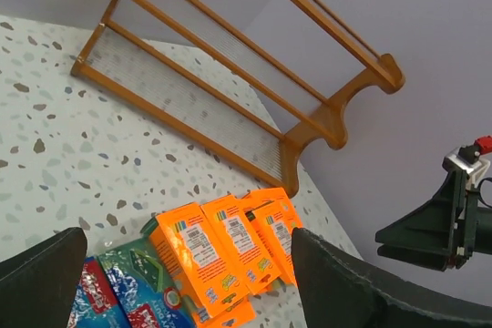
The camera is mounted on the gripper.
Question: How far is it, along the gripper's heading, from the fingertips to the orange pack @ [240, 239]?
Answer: 0.172 meters

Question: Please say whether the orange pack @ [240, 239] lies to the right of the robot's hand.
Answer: yes

